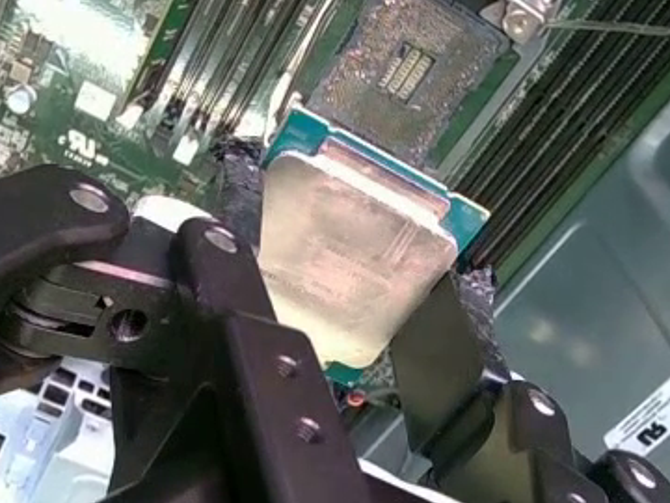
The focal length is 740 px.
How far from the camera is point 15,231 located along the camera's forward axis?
8.8 centimetres

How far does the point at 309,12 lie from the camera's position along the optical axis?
0.868 ft

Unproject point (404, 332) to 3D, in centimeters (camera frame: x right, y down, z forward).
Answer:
(1.5, 1.7, 15.7)

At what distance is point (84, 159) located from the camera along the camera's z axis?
291mm

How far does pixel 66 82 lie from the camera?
27.5 centimetres

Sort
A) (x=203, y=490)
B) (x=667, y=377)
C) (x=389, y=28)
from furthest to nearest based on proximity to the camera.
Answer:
(x=389, y=28) > (x=667, y=377) > (x=203, y=490)

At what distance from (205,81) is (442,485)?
0.192m

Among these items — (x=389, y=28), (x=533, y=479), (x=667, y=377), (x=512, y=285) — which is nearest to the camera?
(x=533, y=479)

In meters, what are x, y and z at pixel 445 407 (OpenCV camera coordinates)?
(0.020, 0.028, 0.133)

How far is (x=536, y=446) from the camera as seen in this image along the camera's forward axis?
0.352 ft

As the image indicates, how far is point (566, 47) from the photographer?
0.899 ft

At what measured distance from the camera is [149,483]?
0.070 m

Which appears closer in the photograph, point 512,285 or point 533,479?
point 533,479

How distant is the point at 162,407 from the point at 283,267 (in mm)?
57

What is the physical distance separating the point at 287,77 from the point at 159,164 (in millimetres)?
63

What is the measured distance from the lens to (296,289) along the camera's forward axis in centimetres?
15.2

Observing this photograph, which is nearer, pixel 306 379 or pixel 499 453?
pixel 306 379

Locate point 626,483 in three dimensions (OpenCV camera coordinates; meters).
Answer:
(0.043, 0.034, 0.110)

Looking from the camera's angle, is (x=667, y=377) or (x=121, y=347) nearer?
(x=121, y=347)

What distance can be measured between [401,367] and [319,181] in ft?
0.140

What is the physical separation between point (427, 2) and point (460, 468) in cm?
18.7

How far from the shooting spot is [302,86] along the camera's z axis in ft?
0.909

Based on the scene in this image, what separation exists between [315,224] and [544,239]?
7.57 inches
